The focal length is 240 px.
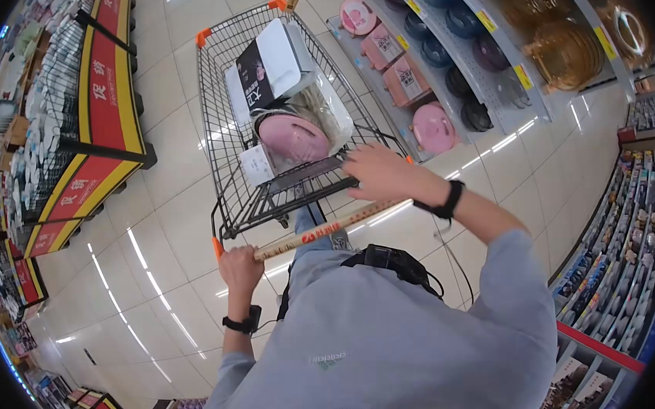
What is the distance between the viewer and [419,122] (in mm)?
1271

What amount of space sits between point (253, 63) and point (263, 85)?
111mm

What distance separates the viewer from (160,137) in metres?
1.416

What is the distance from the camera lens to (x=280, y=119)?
0.825 m

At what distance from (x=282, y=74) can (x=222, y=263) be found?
24.07 inches

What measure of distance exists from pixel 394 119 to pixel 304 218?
0.884 meters

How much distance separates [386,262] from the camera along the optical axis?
0.486 m

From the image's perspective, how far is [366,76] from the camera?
1.374 meters

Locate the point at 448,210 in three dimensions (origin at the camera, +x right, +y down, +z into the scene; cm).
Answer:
(18.6, 1.1, 33.2)

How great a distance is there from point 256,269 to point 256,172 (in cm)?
50.0

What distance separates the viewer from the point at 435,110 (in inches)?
44.81

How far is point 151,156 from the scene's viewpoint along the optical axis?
1.374 metres

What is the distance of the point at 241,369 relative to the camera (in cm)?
33.4

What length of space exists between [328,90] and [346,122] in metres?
0.133

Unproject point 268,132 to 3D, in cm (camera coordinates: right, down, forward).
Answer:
(-23.7, -28.6, 90.3)

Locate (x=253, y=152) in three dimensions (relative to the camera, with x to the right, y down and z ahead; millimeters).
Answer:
(-292, -204, 886)

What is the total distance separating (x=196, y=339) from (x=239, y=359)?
11.695 m

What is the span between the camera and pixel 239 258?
1.518 feet
